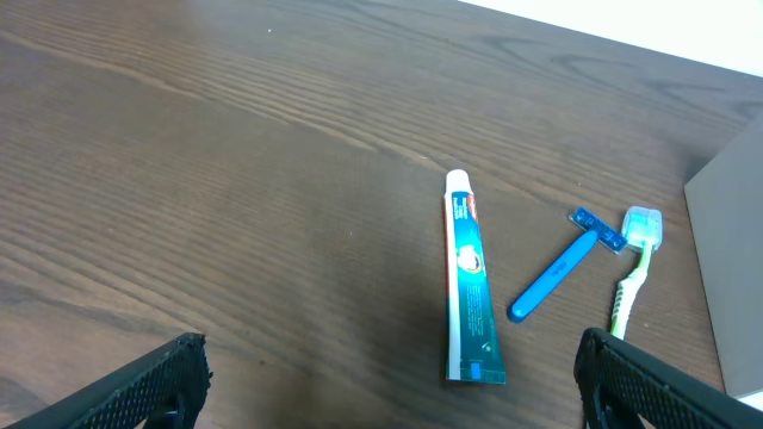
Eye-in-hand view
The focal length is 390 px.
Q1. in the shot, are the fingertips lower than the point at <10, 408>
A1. No

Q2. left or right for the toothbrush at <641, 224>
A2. right

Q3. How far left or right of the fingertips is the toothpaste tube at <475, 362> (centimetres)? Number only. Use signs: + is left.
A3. -5.0

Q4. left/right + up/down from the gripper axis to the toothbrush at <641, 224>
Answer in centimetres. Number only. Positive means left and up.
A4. -18.9, -5.7

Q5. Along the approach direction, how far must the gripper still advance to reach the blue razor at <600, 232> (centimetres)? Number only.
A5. 17.4

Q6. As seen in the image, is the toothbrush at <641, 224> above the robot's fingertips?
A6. Yes

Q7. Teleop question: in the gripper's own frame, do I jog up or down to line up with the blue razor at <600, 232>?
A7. down

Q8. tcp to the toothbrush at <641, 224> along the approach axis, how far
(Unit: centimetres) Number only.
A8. 17.9

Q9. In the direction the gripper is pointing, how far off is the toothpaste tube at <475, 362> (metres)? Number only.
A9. 0.082

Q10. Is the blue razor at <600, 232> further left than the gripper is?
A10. No

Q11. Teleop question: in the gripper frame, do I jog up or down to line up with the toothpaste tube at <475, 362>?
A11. down

